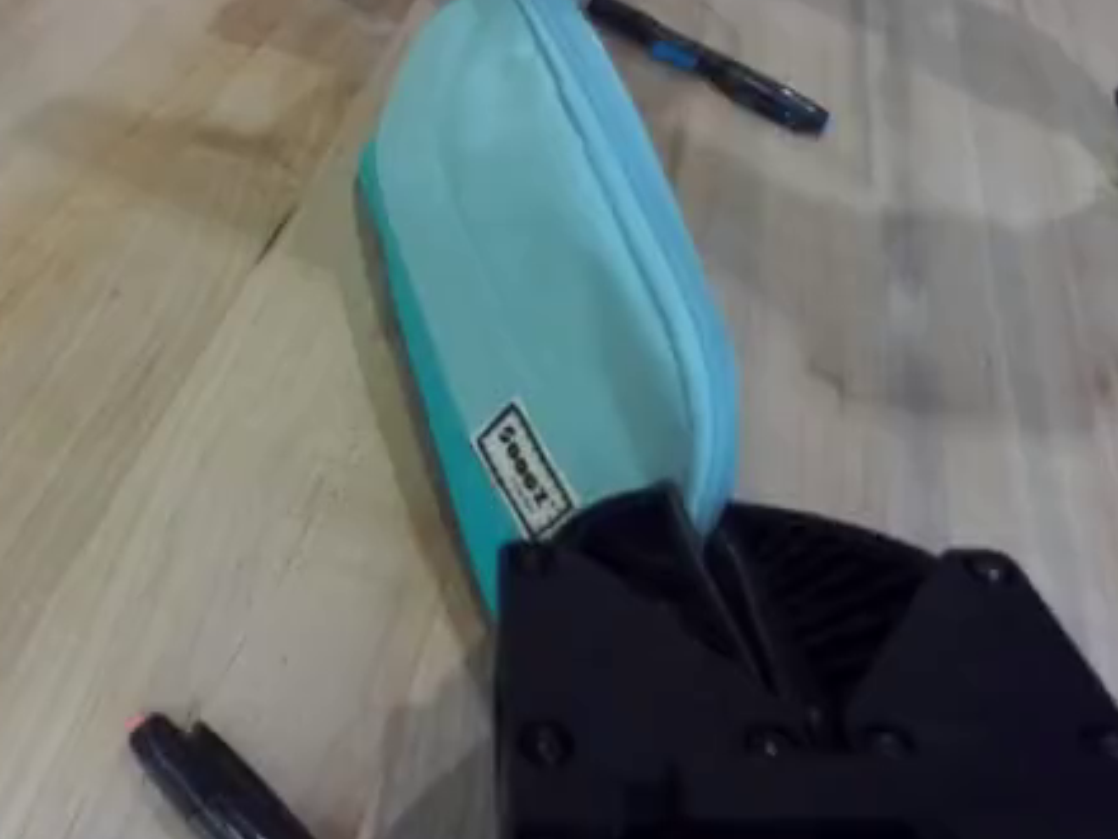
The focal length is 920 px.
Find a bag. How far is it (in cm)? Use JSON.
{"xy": [555, 311], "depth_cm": 22.9}
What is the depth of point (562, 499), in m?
0.223
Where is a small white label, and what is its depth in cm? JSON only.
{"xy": [509, 446], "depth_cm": 23.4}
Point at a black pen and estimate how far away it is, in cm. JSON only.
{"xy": [771, 97], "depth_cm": 43.5}
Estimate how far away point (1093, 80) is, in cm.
54.3
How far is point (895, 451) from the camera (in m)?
0.329
